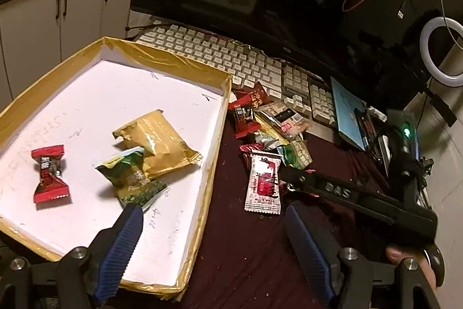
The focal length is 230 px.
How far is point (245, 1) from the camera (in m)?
0.382
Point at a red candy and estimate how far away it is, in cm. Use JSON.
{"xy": [50, 174], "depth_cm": 16.5}
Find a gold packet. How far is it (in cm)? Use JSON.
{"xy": [155, 143], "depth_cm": 21.8}
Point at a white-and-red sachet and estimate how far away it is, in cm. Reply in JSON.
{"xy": [263, 183], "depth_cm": 24.8}
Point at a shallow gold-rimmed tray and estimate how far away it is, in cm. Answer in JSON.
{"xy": [163, 58], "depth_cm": 34.0}
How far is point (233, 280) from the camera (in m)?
0.177
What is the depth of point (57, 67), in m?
0.236
